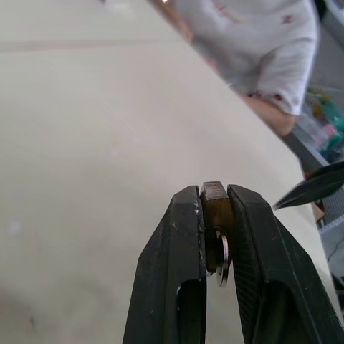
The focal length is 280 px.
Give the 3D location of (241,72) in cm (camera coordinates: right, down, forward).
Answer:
(19.7, -28.5, 79.4)

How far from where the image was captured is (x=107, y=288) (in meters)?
0.128

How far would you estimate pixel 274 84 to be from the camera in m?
0.765

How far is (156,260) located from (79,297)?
7.1 cm

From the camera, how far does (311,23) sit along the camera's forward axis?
721 mm

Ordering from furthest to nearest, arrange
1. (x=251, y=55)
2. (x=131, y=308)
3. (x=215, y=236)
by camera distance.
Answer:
(x=251, y=55) → (x=215, y=236) → (x=131, y=308)

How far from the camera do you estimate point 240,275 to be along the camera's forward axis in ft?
0.232

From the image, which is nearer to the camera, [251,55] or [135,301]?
[135,301]

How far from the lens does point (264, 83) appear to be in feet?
2.557

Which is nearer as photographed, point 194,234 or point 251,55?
point 194,234

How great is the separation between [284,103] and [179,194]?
76.0 cm

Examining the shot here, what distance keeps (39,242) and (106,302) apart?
3.9cm

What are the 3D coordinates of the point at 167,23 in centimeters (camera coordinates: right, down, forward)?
(-1.0, -31.6, 60.2)

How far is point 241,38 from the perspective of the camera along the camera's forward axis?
74.3 cm

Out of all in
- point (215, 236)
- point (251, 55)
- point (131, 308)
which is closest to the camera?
point (131, 308)

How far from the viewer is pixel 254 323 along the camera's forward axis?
0.206 ft

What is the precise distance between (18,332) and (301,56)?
0.840 meters

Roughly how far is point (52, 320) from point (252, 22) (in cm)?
81.0

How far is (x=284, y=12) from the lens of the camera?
2.334ft

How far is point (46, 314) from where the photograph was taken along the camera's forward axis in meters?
0.108

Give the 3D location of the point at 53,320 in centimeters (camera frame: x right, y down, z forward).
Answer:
(-4.5, 5.6, 10.8)

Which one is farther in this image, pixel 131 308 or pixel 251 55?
pixel 251 55

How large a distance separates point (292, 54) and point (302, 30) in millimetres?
65
